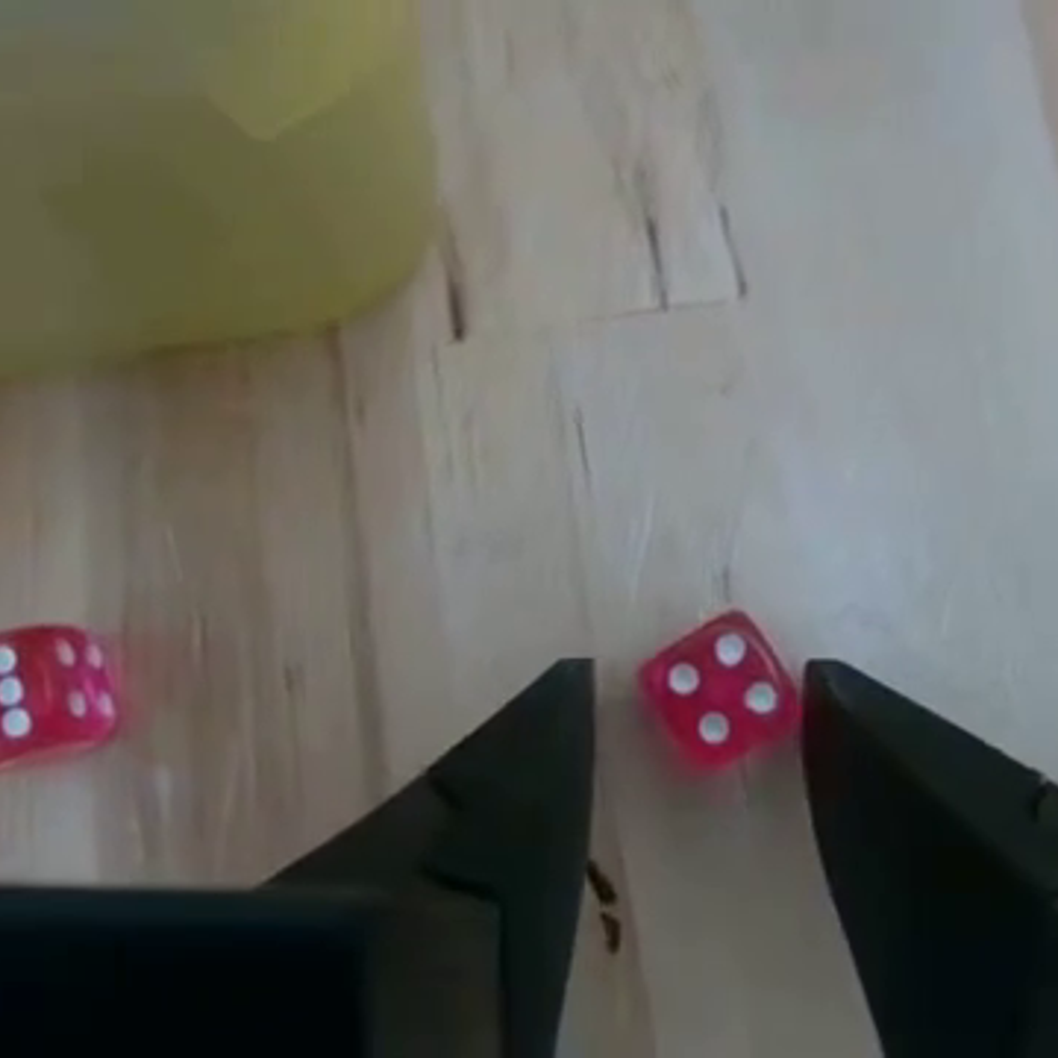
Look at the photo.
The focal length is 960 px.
<question>Looking at the tiny red die at pixel (x=715, y=697), how wide is it?</question>
<answer>approximately 1.5 centimetres</answer>
<question>Estimate the distance from the camera to the tiny red die at pixel (x=715, y=697).</question>
<answer>approximately 10.6 centimetres</answer>
